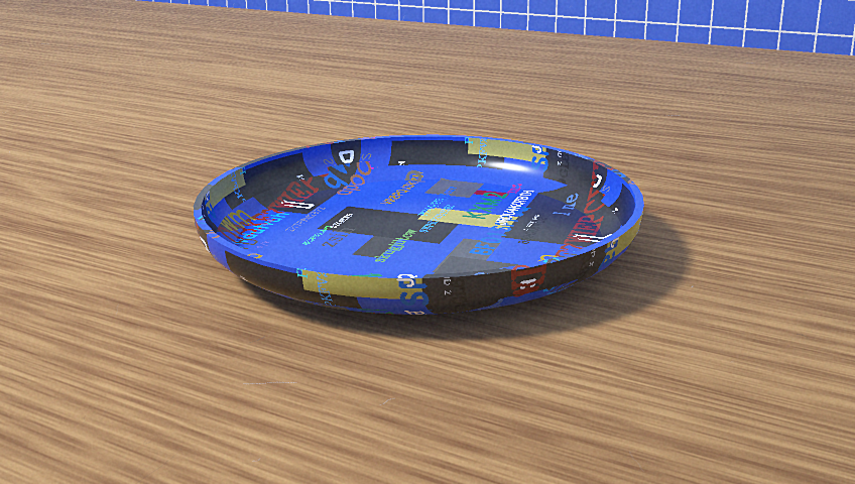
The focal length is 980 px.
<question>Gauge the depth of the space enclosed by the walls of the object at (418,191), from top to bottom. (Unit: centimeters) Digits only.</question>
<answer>1.7</answer>
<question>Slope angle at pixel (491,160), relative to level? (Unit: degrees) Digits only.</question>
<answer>59</answer>
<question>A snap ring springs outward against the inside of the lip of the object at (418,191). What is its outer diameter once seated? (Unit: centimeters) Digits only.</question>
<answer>16.0</answer>
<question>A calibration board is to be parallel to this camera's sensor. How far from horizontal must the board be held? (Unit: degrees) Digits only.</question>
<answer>69</answer>
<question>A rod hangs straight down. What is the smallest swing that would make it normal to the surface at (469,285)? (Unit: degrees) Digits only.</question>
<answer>84</answer>
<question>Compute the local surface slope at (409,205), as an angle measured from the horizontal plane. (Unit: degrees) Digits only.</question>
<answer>0</answer>
